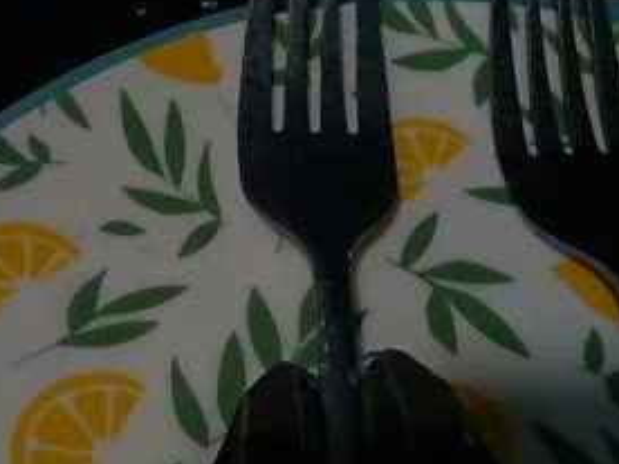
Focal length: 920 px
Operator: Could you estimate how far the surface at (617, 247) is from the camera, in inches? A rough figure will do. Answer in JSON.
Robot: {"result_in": 5}
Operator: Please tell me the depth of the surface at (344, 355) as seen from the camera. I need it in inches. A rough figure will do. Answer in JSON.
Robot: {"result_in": 5}
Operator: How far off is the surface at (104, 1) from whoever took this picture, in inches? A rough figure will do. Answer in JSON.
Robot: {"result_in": 8}
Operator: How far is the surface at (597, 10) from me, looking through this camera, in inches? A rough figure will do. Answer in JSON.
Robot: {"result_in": 6}
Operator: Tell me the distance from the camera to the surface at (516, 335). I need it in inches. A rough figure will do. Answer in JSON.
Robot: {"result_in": 5}
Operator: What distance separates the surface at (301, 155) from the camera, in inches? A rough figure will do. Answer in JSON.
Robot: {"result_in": 5}
